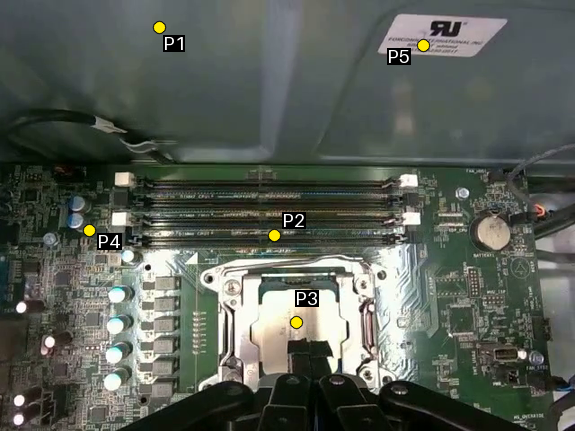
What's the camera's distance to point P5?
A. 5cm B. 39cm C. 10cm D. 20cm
C
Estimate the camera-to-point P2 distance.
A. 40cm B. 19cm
B
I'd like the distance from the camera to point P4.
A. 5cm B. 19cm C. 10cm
B
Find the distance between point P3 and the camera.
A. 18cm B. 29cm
A
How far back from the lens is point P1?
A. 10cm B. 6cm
A
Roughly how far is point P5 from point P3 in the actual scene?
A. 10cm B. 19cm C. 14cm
C
